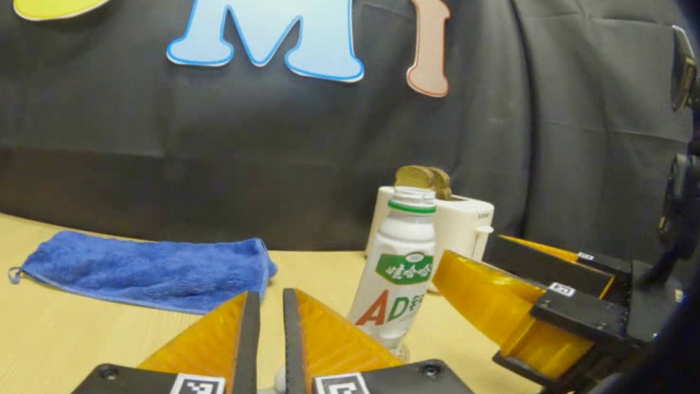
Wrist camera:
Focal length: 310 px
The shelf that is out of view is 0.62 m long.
[request] What's the depth of the bottle at <403, 280> in this frame? Tell me briefly.
[reply] Maybe 22.9 centimetres.
[request] Checking: how far is pixel <192, 320> from my camera right now? Tell me briefly.
[reply] Maybe 31.2 centimetres.
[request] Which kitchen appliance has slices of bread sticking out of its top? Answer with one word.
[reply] Toaster
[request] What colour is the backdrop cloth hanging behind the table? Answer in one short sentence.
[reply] The backdrop cloth is black.
[request] How far from the camera would you say the blue towel at <147, 270> is? Tell me briefly.
[reply] Roughly 33.7 centimetres.
[request] how far away is pixel <65, 308> from the camera in this shot
Answer in a sentence.
[reply] I'd estimate 21.9 centimetres.
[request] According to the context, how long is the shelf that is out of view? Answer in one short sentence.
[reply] The shelf is 0.62 m long.
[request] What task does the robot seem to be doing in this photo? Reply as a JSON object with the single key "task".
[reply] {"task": "handling items on a table"}
